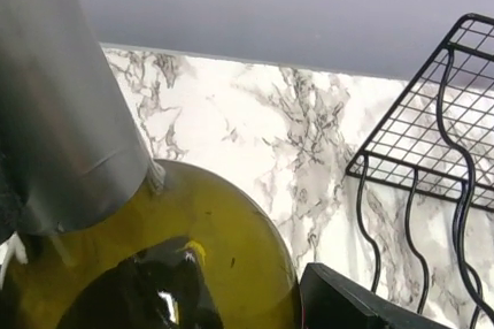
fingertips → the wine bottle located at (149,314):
5.5 cm
